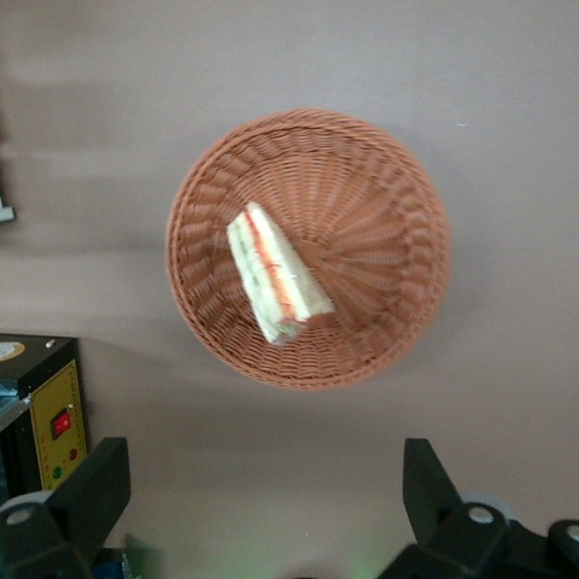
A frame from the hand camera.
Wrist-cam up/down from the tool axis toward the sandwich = up
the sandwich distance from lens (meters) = 0.45
